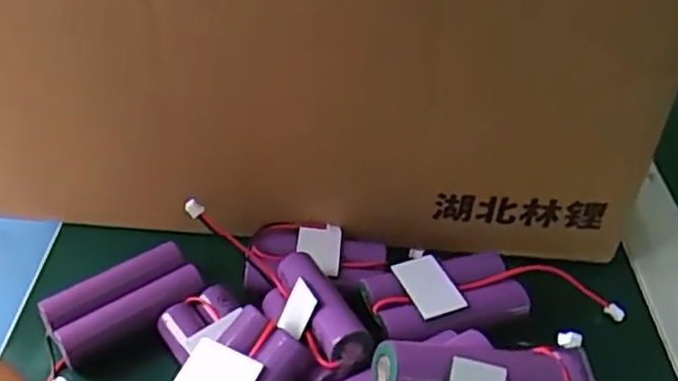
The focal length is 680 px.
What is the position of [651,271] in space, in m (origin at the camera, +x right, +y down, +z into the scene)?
(0.161, 0.042, 0.352)

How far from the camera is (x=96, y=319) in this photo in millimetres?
291

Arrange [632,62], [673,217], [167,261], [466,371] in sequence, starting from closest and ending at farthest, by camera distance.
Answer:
[466,371], [632,62], [167,261], [673,217]

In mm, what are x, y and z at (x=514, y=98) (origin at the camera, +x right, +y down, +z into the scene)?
(80, -42, 310)

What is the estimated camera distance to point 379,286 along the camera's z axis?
0.294 m

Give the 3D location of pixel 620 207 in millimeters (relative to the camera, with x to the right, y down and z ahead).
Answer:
(133, 8, 322)

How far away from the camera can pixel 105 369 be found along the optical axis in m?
0.289

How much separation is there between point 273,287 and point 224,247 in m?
0.055

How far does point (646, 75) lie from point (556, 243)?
93 millimetres

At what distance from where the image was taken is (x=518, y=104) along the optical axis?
312 millimetres

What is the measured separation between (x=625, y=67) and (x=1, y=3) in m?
0.257

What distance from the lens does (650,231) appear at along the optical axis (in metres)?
0.368

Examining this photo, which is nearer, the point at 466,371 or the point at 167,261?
the point at 466,371

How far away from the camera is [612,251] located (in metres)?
0.337

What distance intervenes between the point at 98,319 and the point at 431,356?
0.152 m

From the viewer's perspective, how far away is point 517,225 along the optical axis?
1.078 ft

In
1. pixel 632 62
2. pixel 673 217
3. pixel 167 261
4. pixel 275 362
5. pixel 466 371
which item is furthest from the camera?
pixel 673 217

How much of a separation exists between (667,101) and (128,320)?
248mm

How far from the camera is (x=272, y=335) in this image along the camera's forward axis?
256mm

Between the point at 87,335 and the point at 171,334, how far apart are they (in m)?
0.035

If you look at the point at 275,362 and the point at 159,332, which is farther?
the point at 159,332

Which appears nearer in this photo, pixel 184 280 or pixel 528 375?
pixel 528 375

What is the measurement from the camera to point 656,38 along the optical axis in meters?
0.271
